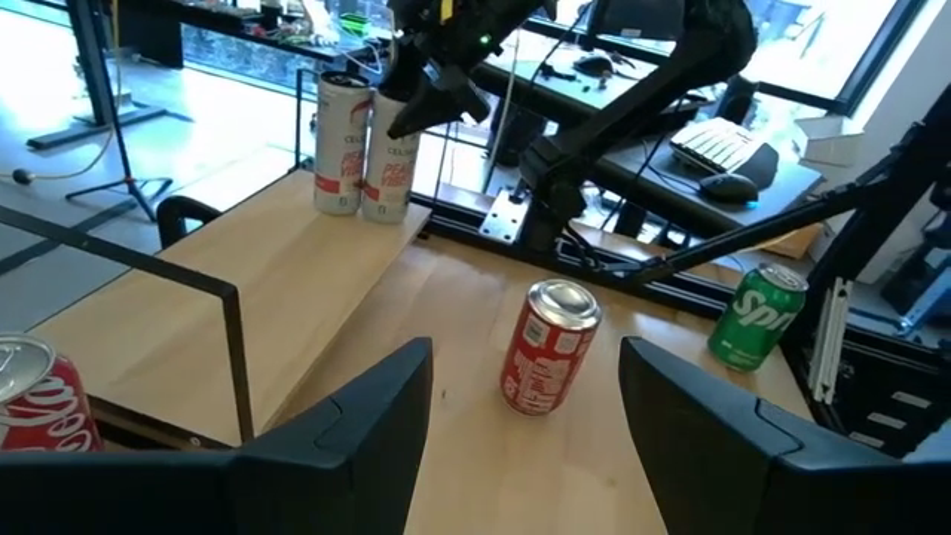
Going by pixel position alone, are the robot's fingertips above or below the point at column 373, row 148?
below
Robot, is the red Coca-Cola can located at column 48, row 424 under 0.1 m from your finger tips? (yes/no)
no
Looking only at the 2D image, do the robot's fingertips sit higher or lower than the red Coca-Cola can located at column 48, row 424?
higher
